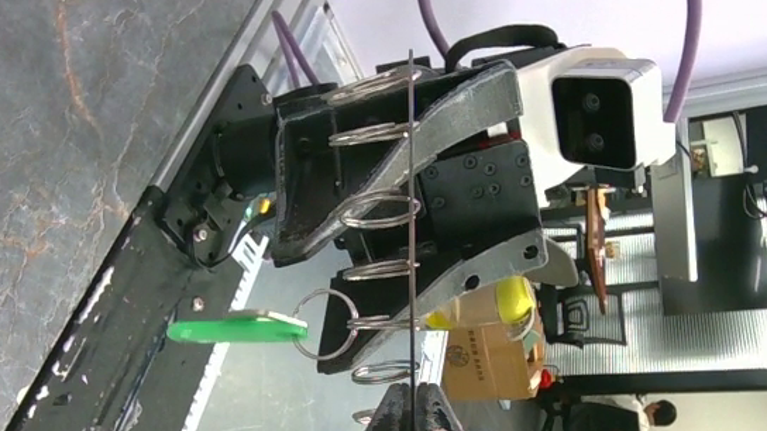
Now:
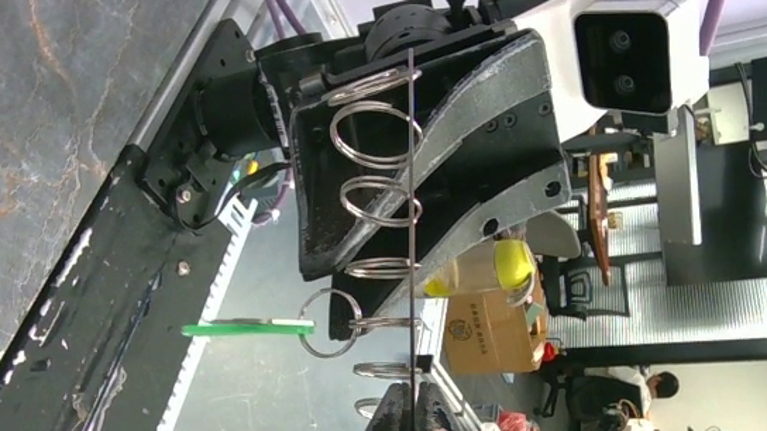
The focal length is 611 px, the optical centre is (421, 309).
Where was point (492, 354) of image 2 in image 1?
[489, 380]
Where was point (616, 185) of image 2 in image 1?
[614, 214]
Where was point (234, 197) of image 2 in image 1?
[247, 235]
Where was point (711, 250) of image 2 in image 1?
[707, 280]
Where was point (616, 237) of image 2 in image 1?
[614, 266]
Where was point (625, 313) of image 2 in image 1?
[622, 341]
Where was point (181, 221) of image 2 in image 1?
[196, 259]
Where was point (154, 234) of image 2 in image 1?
[171, 272]
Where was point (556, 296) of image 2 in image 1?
[553, 324]
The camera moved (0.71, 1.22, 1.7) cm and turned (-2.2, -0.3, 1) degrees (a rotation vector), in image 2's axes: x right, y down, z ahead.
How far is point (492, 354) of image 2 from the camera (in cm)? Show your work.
In image 1: (489, 380)
Lens distortion: small
With the camera's turn undone = (489, 380) rotated by (2.2, 0.3, -1) degrees = (493, 355)
Parallax in x = 493 - 492 = 1 px, too small to triangulate
Depth by eye ≈ 319.7 cm
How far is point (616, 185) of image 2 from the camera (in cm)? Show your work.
In image 1: (614, 214)
Lens distortion: small
With the camera's turn undone = (614, 214) rotated by (2.2, 0.3, -1) degrees = (617, 186)
Parallax in x = 617 - 616 = 1 px, too small to triangulate
Depth by eye ≈ 408.2 cm
